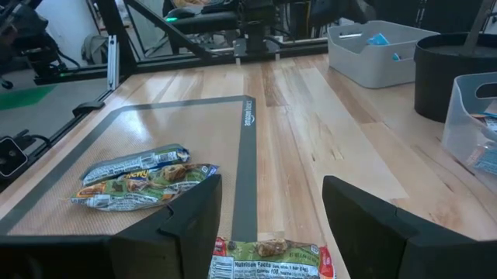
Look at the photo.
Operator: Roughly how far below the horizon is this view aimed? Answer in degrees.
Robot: 33
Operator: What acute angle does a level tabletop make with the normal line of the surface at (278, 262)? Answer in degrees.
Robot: 70
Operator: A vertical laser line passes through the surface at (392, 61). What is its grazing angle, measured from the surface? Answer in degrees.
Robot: 2
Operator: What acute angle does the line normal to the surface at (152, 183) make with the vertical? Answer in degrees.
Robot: 8
